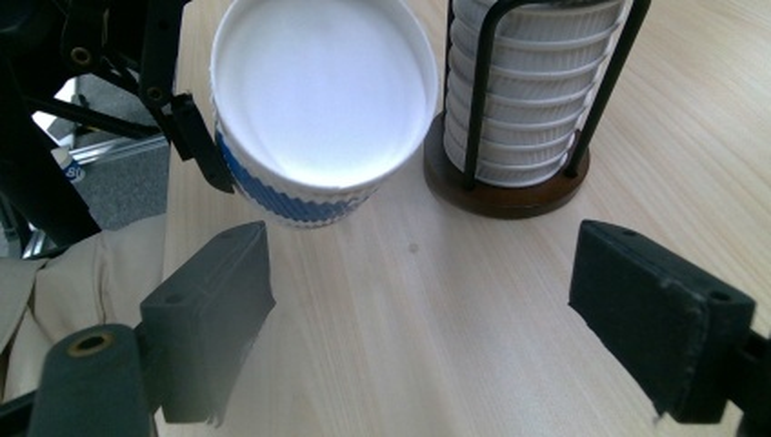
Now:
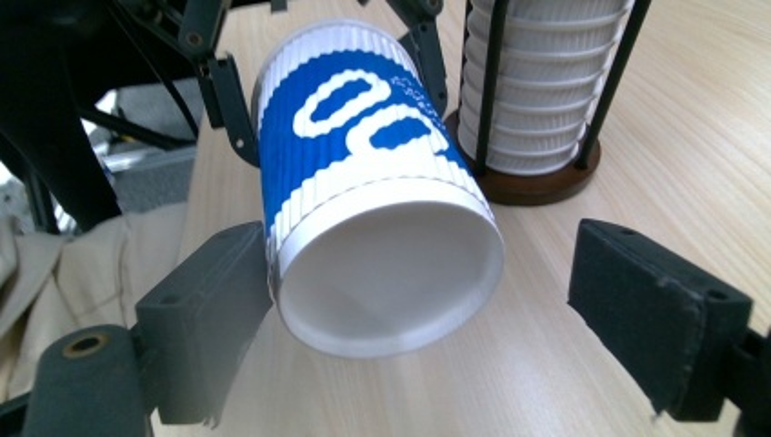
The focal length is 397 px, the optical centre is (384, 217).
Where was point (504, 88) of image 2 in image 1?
[493, 105]
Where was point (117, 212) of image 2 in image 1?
[90, 226]
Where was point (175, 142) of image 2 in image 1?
[145, 130]
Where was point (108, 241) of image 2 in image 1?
[84, 266]
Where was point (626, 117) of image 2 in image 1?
[613, 113]
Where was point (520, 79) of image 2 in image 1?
[510, 97]
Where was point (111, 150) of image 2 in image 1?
[77, 142]
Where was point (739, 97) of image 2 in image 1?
[723, 86]
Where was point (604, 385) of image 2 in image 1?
[601, 408]
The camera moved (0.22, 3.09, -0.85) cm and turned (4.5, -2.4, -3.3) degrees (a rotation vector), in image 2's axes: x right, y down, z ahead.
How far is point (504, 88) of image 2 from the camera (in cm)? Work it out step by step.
In image 1: (493, 105)
Lens distortion: small
Corrected for the turn = (493, 105) rotated by (-4.5, 2.4, 3.3) degrees = (514, 144)
Disparity in y = 144 − 88 = 56 px
Pixels from centre = 144 − 217 = -73 px
Depth = (focal length × move down − pixels from centre × move ahead) / disparity = (397 × 3.09 − (-73) × (-0.85)) / 56 = (1226.73 − 62.05) / 56 = 1164.68 / 56 = 20.8 cm
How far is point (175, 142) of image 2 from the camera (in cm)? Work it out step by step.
In image 1: (145, 130)
Lens distortion: small
Corrected for the turn = (145, 130) rotated by (-4.5, 2.4, 3.3) degrees = (175, 151)
Disparity in y = 151 − 142 = 9 px, too small to triangulate
Depth by eye ≈ 136.7 cm
